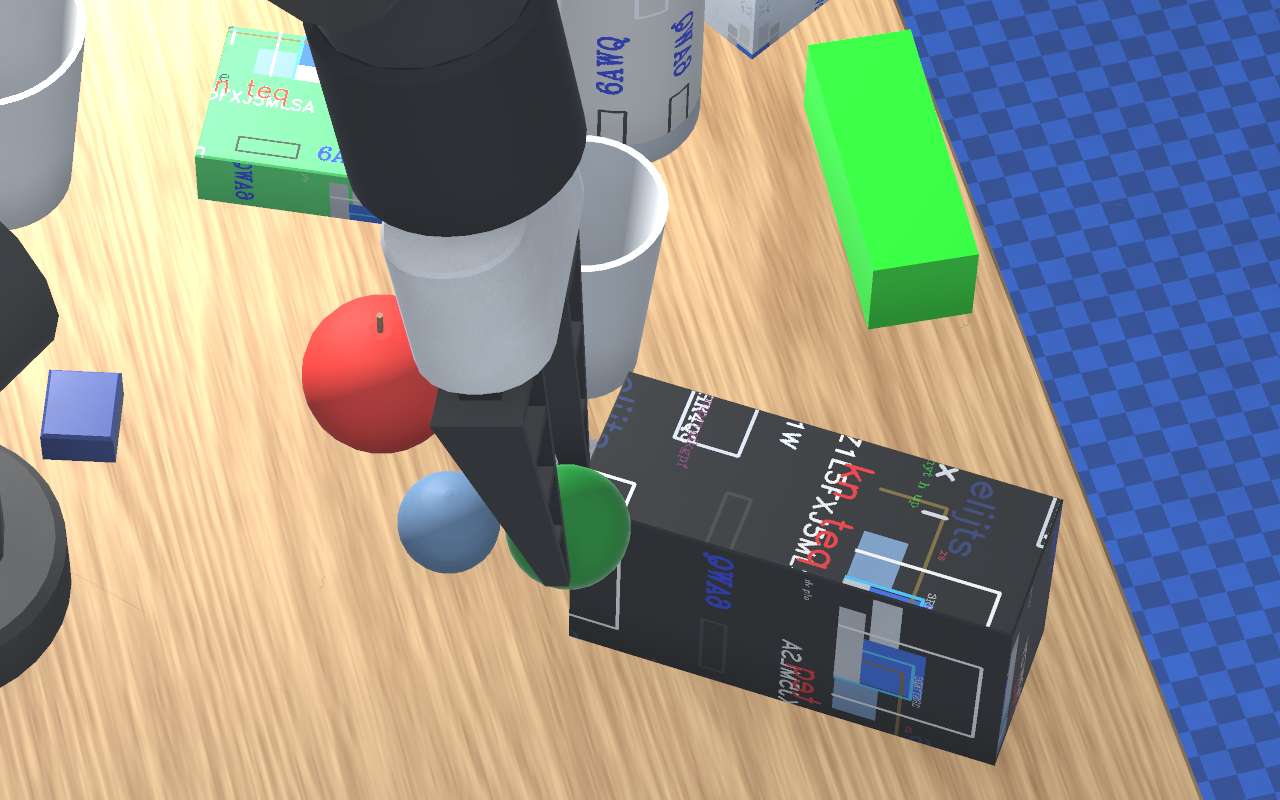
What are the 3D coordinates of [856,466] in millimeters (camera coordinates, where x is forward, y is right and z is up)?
(2011, 81, -25)

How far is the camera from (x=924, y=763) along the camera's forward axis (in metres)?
2.044

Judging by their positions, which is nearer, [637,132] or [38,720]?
[38,720]

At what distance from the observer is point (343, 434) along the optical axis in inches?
82.46

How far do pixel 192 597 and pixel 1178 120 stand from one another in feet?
4.818

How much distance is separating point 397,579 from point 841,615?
0.192 m

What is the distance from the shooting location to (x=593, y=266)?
2055 millimetres

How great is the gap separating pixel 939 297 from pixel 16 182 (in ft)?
1.223

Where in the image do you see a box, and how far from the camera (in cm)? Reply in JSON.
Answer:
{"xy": [821, 568], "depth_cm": 198.4}

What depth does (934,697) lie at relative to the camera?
2.020m

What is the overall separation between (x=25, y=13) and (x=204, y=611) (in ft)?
0.868

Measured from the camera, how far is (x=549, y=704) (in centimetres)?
205.6

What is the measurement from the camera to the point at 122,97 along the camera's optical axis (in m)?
2.223

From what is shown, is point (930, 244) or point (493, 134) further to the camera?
point (930, 244)

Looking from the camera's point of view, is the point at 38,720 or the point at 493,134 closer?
the point at 493,134

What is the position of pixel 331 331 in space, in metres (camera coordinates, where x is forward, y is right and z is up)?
(2.091, -0.120, 0.027)

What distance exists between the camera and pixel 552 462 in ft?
5.403

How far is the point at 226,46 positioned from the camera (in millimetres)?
2202
